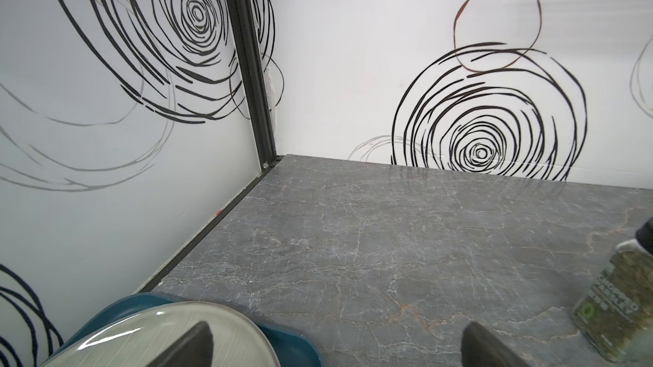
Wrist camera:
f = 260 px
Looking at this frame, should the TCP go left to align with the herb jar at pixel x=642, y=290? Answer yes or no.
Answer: no
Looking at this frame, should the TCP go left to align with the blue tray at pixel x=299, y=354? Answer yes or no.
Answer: yes
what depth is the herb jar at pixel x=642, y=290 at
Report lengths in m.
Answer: ~0.174m
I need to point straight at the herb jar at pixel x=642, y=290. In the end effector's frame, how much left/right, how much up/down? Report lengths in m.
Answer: right: 0.206m, then down: 0.051m
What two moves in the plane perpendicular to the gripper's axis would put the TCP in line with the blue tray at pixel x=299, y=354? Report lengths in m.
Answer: left: 0.031m, then down: 0.119m
